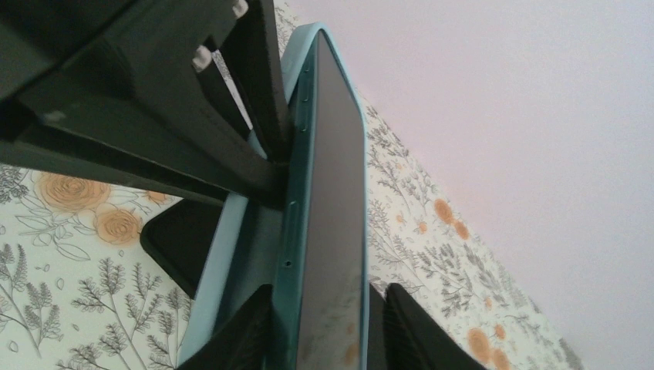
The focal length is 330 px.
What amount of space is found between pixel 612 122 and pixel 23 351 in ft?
1.773

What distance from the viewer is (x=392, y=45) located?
456 mm

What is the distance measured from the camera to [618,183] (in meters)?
0.383

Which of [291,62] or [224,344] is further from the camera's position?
[291,62]

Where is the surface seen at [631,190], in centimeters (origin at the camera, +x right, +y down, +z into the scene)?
(35.1, 0.3, 38.0)

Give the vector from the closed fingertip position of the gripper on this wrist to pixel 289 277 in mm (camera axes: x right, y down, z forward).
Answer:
(-12, -11, -12)

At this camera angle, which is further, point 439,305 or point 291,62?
point 439,305

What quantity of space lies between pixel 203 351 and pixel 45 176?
0.803 ft

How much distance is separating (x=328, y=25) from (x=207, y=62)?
0.483 meters

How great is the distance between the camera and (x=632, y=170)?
0.371m

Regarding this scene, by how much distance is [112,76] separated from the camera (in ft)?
0.155

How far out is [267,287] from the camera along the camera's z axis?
8.9cm

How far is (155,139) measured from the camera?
0.062 m

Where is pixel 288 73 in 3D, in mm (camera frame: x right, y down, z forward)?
(-16, -44, 127)

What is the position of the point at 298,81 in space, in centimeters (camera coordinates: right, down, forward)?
(-1.1, -4.1, 12.8)

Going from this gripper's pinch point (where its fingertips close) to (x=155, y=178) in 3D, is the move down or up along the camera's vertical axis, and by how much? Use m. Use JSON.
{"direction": "up", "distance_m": 0.036}

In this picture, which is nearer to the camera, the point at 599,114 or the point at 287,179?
the point at 287,179

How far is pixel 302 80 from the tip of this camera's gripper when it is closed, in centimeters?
8.2

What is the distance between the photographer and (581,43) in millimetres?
345

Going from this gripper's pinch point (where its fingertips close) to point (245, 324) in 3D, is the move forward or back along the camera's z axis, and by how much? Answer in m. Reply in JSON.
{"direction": "back", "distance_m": 0.026}

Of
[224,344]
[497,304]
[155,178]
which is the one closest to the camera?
[224,344]

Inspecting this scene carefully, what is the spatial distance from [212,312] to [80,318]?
0.185m

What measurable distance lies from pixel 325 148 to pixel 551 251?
0.480m

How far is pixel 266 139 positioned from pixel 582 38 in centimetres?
39.6

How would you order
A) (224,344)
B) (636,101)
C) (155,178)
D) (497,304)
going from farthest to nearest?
1. (497,304)
2. (636,101)
3. (155,178)
4. (224,344)

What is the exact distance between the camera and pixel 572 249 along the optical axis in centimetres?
44.7

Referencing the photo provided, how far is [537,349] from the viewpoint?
0.461 m
